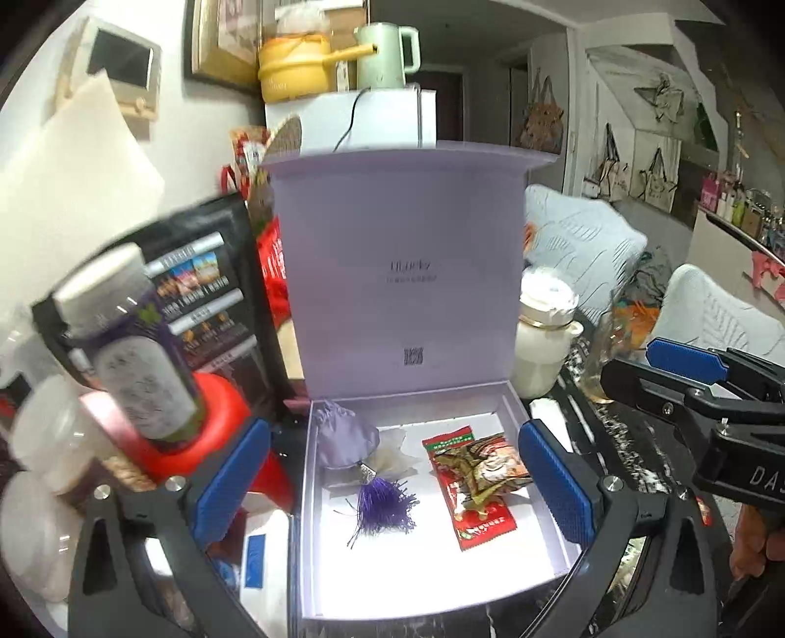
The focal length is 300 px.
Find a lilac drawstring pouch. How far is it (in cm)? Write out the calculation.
Pixel: (344, 439)
Opposite edges: (316, 436), (378, 432)
Size in the image = √((378 - 316)² + (436 - 432)²) = 62 px
True size ≈ 5.7 cm
Distance = focal length × true size / size in the image = 300 × 5.7 / 62 = 27.6 cm
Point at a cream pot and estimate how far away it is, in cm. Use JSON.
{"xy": [542, 354], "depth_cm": 30.3}
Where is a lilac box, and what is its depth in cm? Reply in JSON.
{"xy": [409, 286], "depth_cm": 26.1}
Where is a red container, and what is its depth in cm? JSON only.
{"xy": [231, 408], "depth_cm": 18.3}
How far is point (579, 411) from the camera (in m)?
0.34
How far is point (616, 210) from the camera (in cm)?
151.2
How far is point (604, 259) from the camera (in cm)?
48.9
